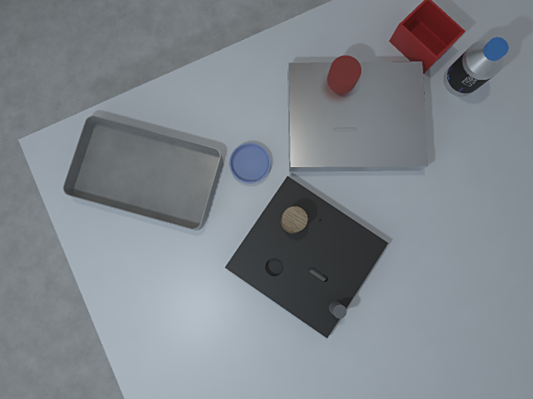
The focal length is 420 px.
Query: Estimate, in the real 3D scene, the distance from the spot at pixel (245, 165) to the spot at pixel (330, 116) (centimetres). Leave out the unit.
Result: 16
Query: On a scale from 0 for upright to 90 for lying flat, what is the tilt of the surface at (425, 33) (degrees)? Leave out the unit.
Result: 89
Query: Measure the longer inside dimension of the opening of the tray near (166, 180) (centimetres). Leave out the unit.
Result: 22
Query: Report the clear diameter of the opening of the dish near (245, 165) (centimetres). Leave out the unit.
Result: 6
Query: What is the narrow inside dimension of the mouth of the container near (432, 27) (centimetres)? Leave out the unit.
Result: 6
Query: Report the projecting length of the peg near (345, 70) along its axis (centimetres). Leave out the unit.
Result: 4
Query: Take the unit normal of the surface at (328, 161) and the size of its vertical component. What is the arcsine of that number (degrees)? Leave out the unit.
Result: 90
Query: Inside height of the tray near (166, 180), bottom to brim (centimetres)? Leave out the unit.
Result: 3
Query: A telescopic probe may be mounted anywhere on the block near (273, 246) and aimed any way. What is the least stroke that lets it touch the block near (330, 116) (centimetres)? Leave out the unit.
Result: 1
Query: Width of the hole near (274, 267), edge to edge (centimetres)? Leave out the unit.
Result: 3
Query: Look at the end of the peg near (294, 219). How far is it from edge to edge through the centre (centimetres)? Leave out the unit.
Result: 4
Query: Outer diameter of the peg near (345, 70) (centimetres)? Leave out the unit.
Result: 5
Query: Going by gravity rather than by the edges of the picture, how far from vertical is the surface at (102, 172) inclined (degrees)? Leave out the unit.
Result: 90
